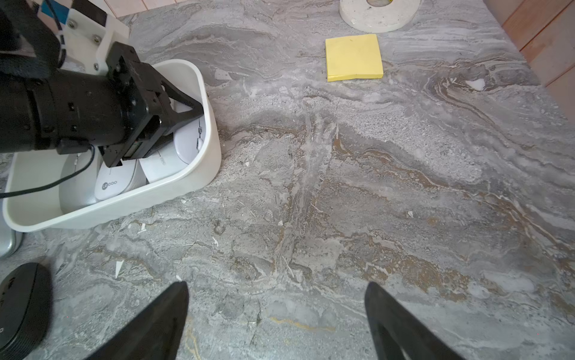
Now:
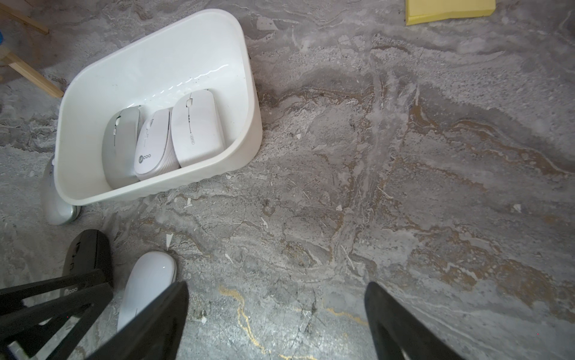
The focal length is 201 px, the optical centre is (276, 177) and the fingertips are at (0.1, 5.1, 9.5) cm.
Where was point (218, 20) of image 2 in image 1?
[181, 67]
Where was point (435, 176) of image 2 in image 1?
[352, 192]
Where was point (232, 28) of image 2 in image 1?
[194, 74]
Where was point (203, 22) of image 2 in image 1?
[169, 68]
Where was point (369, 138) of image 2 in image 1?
[303, 164]
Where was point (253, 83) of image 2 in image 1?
[211, 114]
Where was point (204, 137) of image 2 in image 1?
[170, 161]
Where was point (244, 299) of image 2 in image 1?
[193, 319]
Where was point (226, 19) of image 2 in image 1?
[189, 67]
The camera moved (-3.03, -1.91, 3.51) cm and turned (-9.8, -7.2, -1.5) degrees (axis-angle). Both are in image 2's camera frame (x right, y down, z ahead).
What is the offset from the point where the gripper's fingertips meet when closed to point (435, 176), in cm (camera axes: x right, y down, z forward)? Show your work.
Match in image 1: (352, 192)
Lens distortion: small
With the camera's turn undone = (352, 192) rotated by (9.8, 7.2, 1.5) degrees = (383, 160)
Parallax in x = 383 - 435 = -52 px
Pixels from centre = 383 - 276 = 107 px
Depth = (focal length × move right - pixels from centre × move ahead) / parallax = (201 × (-3.03) - 107 × 3.51) / (-52) = (-609.03 - 375.57) / (-52) = -984.6 / (-52) = 18.9 cm
Right of the camera = (x - centre x) × depth / focal length = (435 - 276) × 18.9 / 201 = 15.0 cm
Down from the camera = (y - centre y) × depth / focal length = (176 - 177) × 18.9 / 201 = -0.1 cm
Offset = (right, down, depth) - fingertips = (15.0, -0.1, 18.9) - (0.1, 5.1, 9.5) = (14.9, -5.2, 9.4) cm
Would closing now pinch that exact spot? no
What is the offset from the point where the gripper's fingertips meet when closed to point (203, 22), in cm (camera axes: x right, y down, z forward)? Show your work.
Match in image 1: (169, 68)
Lens distortion: small, but non-square pixels can throw off triangulation
Depth by eye ≈ 22.4 cm
Right of the camera ≈ -8.1 cm
Down from the camera ≈ -16.1 cm
Offset = (right, down, depth) - fingertips = (-8.1, -16.1, 22.4) - (0.1, 5.1, 9.5) = (-8.2, -21.2, 12.9) cm
Would closing now pinch that exact spot? no
